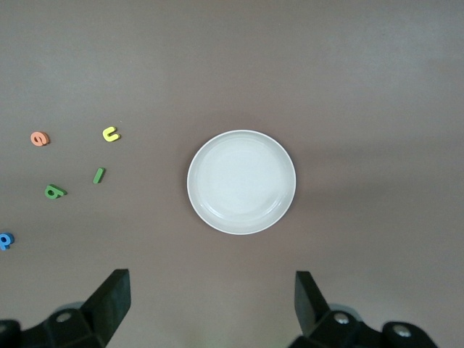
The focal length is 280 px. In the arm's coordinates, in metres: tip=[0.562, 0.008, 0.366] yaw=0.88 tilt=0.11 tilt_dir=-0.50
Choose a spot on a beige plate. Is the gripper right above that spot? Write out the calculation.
Beige plate: at (241, 182)
Spot straight below the gripper: (221, 163)
Offset right in the picture: about 0.036 m
Offset up in the picture: about -0.037 m
Picture right, in the arm's axes = (cos(yaw), sin(yaw)) = (cos(0.88), sin(0.88)) = (0.637, 0.771)
Picture up, in the arm's axes = (-sin(yaw), cos(yaw)) = (-0.771, 0.637)
Move = offset right * picture right + offset up * picture up = 0.036 * (0.637, 0.771) + (-0.037) * (-0.771, 0.637) = (0.051, 0.004) m
Target = tip + move = (0.562, 0.008) + (0.051, 0.004) = (0.613, 0.012) m
Distance to move = sqrt(0.051^2 + 0.004^2) = 0.051 m
Lined up (within 0.02 m)? 0.051 >= 0.02, so no
